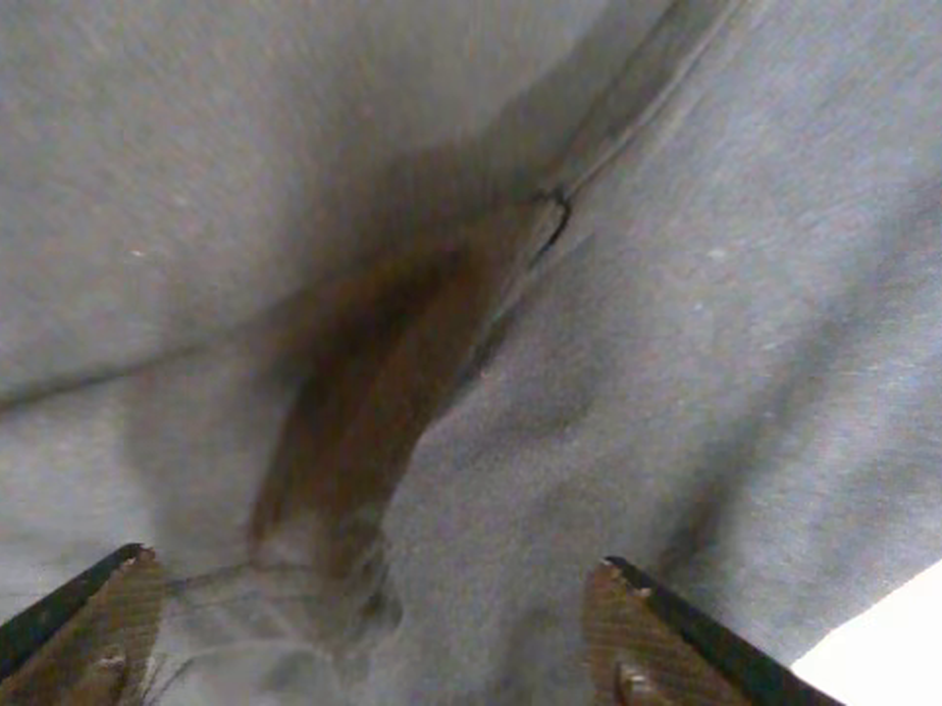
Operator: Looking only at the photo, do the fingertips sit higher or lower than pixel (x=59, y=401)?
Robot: lower
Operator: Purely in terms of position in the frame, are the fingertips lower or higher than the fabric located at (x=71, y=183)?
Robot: lower
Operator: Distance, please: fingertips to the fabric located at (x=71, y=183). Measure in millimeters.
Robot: 103
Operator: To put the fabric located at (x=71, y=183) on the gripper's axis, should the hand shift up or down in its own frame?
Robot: up
